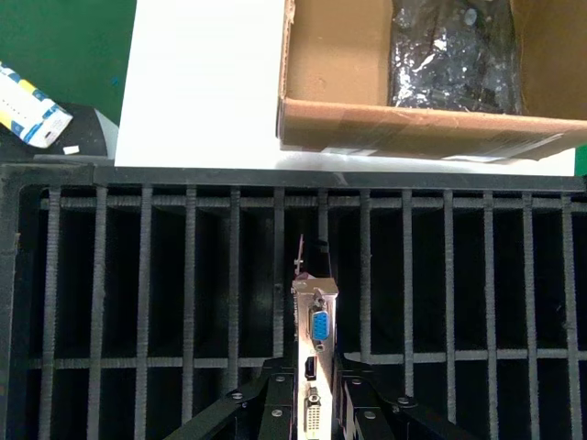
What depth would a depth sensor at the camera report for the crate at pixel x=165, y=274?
about 34.4 cm
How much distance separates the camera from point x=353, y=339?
about 34.0 cm
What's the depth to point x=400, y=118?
about 30.8 cm
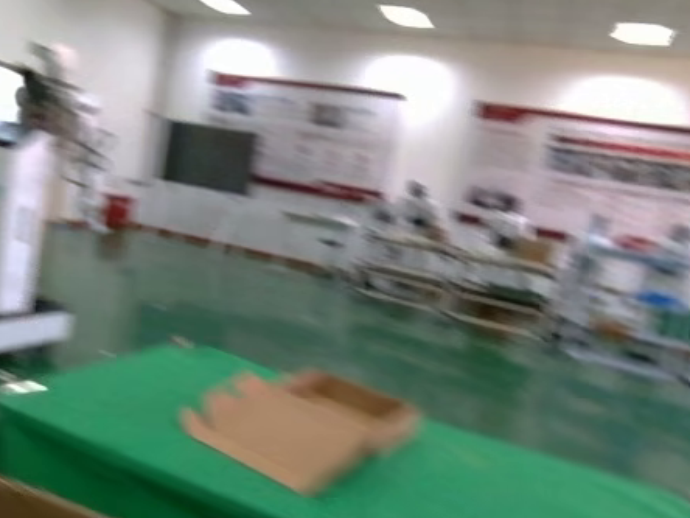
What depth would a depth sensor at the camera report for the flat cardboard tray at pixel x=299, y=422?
about 106.5 cm
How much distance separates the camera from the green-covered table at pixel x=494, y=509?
about 96.9 cm
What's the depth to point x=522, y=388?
about 450.4 cm
